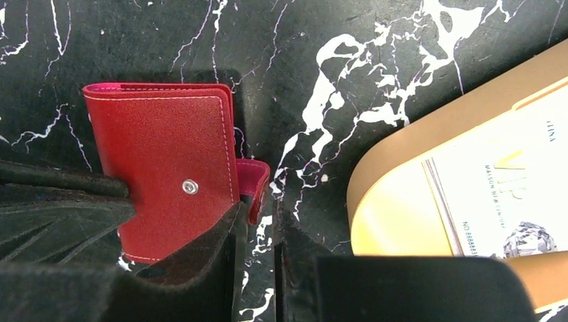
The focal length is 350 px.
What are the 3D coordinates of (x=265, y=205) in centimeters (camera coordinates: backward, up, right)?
(-20.0, -2.6, -1.1)

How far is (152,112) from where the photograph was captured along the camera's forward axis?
163mm

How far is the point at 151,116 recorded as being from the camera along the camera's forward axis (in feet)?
0.54

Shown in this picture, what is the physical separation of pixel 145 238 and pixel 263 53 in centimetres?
12.4

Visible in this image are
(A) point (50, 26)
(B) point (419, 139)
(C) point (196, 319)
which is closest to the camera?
(C) point (196, 319)

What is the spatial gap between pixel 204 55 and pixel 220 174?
60 millimetres

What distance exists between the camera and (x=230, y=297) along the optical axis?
3.63 inches

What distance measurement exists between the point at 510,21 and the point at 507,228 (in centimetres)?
10.0

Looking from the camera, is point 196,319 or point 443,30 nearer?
point 196,319

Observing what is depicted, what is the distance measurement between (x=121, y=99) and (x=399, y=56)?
0.432 feet

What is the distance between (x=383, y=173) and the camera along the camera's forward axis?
0.469 ft

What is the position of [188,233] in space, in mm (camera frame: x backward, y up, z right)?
(-193, -41, -54)

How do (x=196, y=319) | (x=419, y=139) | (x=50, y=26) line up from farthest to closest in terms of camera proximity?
(x=50, y=26)
(x=419, y=139)
(x=196, y=319)

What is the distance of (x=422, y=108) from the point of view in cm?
17.4

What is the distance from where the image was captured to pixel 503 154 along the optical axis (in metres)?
0.16

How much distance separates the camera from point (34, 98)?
0.19 m

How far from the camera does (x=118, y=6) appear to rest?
165 millimetres

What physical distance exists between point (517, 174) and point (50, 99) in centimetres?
24.2

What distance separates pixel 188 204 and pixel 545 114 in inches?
6.82

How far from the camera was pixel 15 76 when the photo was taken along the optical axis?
0.598ft

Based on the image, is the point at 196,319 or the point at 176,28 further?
the point at 176,28

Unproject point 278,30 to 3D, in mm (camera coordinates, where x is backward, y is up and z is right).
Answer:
(-164, 61, -3)

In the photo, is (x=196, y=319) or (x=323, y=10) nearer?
(x=196, y=319)
